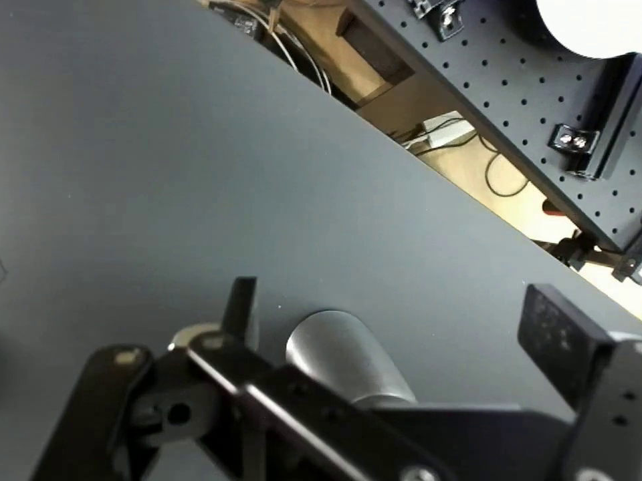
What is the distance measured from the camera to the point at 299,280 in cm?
51.7

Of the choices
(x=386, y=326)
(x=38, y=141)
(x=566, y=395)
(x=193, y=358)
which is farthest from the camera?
(x=386, y=326)

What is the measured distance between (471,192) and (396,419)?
1.345 m

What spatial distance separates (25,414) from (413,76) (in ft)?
2.083

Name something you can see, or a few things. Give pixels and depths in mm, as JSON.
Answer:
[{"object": "perforated black board", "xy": [539, 87], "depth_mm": 531}]

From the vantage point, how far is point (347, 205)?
0.515 meters

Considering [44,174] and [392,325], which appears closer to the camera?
[44,174]

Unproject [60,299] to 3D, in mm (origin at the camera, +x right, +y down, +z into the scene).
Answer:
(-260, 59, 480)

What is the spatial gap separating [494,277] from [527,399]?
15.4cm

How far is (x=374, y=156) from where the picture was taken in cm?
51.3

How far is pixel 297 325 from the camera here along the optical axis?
20.43 inches

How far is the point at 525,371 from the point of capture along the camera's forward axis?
1.886 ft

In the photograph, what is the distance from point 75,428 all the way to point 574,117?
57.9cm

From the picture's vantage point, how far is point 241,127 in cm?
48.7

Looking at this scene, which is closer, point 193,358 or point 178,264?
point 193,358

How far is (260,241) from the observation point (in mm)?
505

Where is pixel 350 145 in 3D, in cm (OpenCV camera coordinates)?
(3.0, -9.8, 50.7)

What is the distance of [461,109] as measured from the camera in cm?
54.0
